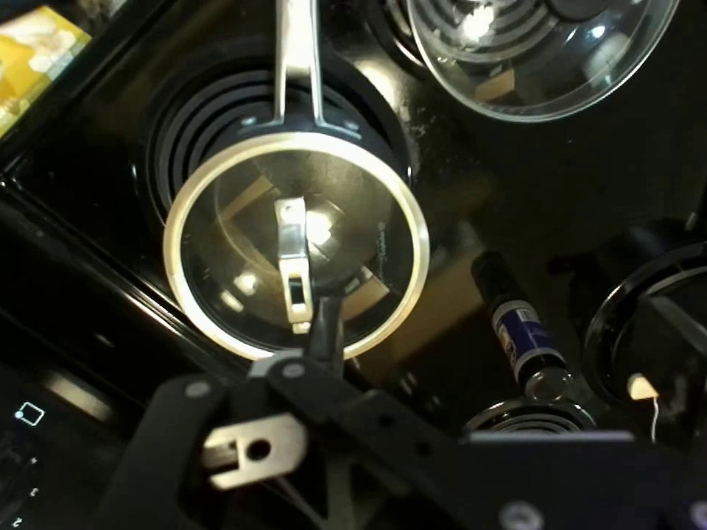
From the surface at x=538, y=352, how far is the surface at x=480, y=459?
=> 42.0cm
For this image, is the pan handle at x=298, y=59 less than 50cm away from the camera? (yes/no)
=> yes
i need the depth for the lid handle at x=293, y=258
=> 31.9cm
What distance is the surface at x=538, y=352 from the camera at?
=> 47.0cm
